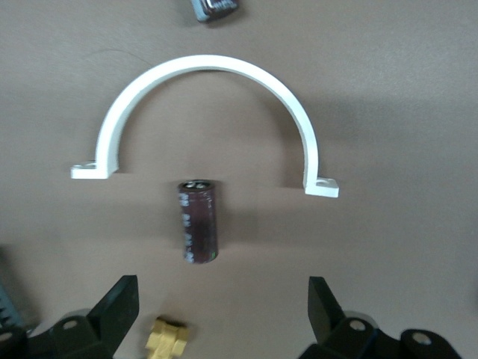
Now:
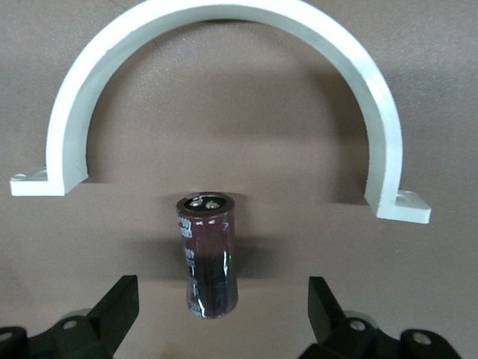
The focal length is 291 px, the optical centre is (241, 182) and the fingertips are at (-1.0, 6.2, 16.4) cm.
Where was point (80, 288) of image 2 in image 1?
[107, 249]
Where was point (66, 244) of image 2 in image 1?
[100, 215]
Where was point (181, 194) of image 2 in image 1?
[180, 181]
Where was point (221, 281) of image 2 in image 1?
[207, 238]
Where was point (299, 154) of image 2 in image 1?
[257, 154]
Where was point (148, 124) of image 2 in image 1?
[159, 134]
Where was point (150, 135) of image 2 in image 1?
[160, 141]
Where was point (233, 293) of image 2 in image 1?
[214, 247]
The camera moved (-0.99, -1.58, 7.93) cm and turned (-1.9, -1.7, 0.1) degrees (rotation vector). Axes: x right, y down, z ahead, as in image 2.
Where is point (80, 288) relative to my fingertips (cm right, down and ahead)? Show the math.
In image 1: (107, 249)
Lens distortion: small
With the camera's turn undone = (107, 249) rotated by (1.9, 1.7, -0.1) degrees = (118, 238)
Parallax in y = 238 - 288 = -50 px
Pixels from centre = 238 - 182 = 56 px
Depth = (focal length · move down - pixels from centre · move ahead) / parallax = (291 · (-1.58) - 56 · 7.93) / (-50) = (-459.78 - 444.08) / (-50) = -903.86 / (-50) = 18.1 cm
Right of the camera ≈ -10.2 cm
Down from the camera ≈ 6.7 cm
Offset = (right, down, depth) - fingertips = (-10.2, 6.7, 18.1) - (-1.0, 6.2, 16.4) = (-9.2, 0.5, 1.7) cm
Would closing now pinch that exact spot? no
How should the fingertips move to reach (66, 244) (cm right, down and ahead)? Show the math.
In image 1: (100, 215)
Lens distortion: small
With the camera's turn undone = (100, 215) rotated by (1.9, 1.7, -0.1) degrees = (111, 205)
Parallax in x = 111 - 66 = 45 px
Pixels from centre = 111 - 241 = -130 px
Depth = (focal length · move right - pixels from centre · move ahead) / parallax = (291 · (-0.99) - (-130) · 7.93) / 45 = (-288.09 - (-1030.9)) / 45 = 742.81 / 45 = 16.5 cm
Right of the camera = (x - centre x) · depth / focal length = (66 - 241) · 16.5 / 291 = -9.9 cm
Down from the camera = (y - centre y) · depth / focal length = (244 - 182) · 16.5 / 291 = 3.5 cm
Offset = (right, down, depth) - fingertips = (-9.9, 3.5, 16.5) - (-1.0, 6.2, 16.4) = (-8.9, -2.7, 0.1) cm
Would closing now pinch that exact spot? no
